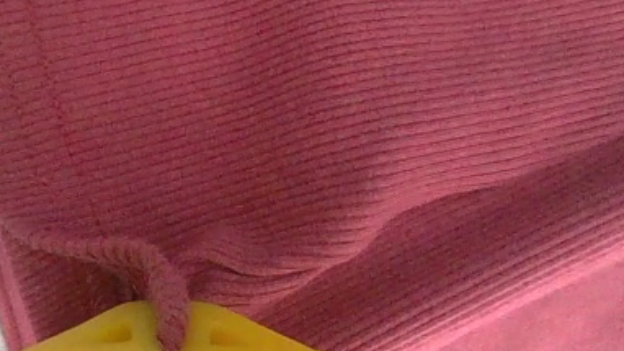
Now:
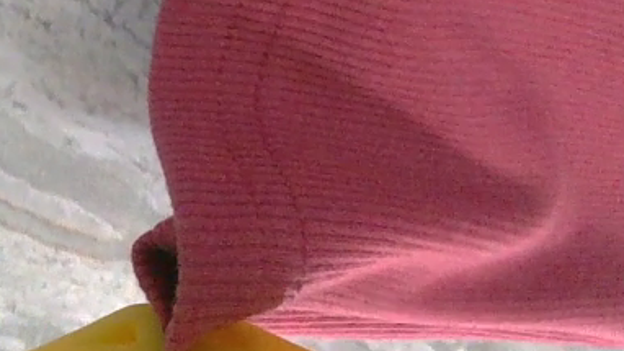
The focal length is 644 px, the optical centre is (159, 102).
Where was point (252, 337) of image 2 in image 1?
on the gripper
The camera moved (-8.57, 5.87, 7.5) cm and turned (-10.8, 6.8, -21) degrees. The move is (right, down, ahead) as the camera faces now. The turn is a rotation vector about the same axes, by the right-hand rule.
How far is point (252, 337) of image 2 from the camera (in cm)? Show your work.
Match in image 1: it moves with the camera, so can't triangulate
Depth by eye: about 7.9 cm
